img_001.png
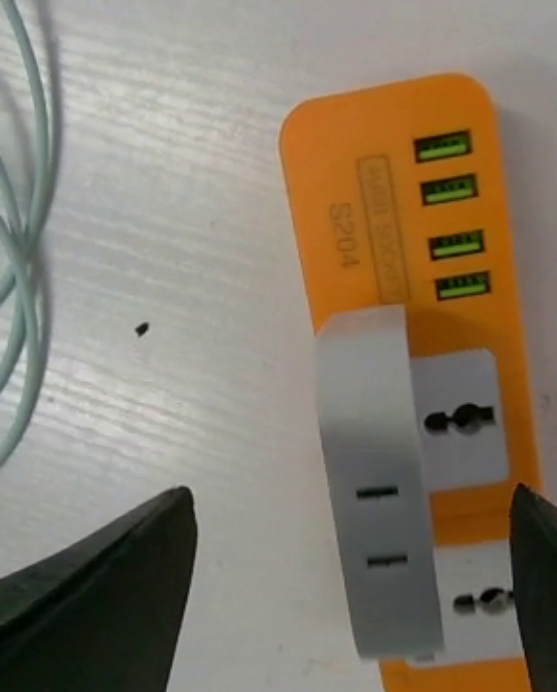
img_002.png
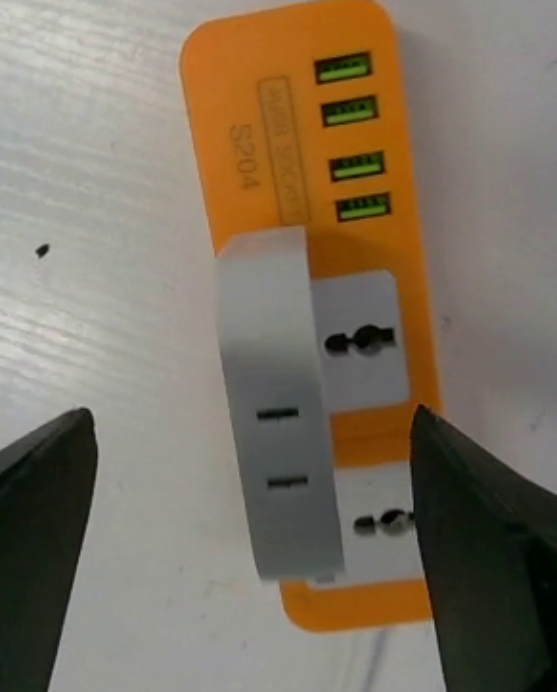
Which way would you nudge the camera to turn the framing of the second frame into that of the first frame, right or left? left
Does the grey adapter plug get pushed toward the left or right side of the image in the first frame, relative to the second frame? right
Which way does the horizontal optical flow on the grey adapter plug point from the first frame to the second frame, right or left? left
